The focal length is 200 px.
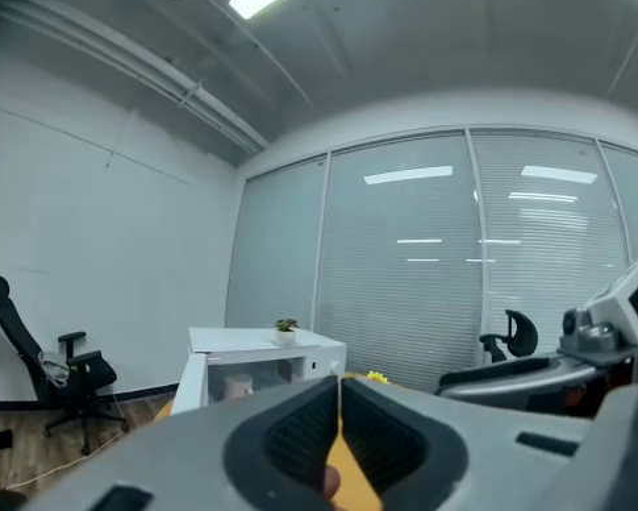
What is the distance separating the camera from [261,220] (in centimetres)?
197.9

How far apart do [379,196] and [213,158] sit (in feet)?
6.526

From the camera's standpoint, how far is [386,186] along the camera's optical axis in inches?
53.07

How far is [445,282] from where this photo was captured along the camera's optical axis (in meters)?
0.997

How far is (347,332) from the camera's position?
4.066 feet

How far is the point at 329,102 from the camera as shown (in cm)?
191.1

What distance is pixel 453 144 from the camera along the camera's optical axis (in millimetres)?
1143

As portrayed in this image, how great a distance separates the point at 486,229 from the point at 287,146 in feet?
6.537

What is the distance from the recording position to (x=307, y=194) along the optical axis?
1.729 meters

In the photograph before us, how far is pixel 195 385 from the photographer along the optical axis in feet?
0.772

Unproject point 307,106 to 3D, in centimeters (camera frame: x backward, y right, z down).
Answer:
(-209.0, -17.4, -175.2)

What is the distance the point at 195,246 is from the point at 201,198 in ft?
1.759

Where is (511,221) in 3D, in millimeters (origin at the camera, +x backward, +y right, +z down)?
(-848, 1098, -231)

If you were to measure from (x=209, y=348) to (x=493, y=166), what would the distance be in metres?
1.678

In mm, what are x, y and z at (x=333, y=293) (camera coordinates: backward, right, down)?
(-1367, 99, 262)

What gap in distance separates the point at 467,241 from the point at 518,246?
306 millimetres

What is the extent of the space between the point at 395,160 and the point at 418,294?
3.262 ft

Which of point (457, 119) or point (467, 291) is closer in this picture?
point (467, 291)

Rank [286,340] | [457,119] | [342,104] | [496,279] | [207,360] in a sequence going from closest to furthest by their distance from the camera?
[207,360], [286,340], [496,279], [457,119], [342,104]

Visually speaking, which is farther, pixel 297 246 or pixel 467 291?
pixel 297 246

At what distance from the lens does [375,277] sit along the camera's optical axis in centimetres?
123.2

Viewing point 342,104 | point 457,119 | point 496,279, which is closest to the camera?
point 496,279

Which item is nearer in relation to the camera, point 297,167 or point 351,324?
point 351,324
